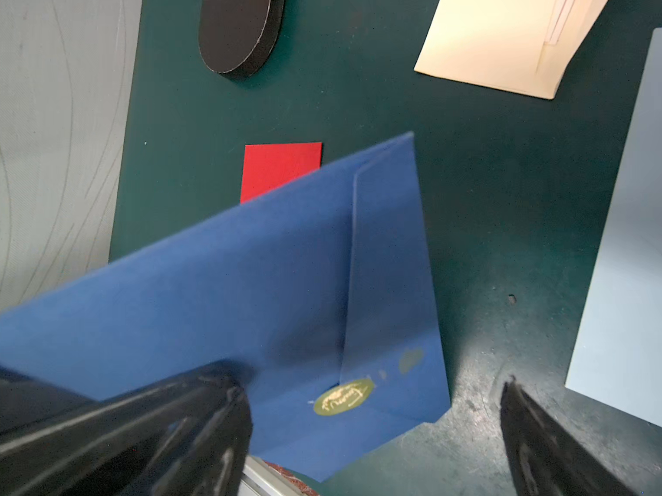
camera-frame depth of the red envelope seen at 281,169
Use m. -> 0.297 m
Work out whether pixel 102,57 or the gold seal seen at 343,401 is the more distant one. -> Pixel 102,57
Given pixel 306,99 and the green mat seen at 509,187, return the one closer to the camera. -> The green mat seen at 509,187
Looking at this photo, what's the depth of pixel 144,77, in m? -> 0.431 m
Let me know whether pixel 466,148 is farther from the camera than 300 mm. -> No
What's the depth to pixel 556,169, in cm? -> 17.6 cm
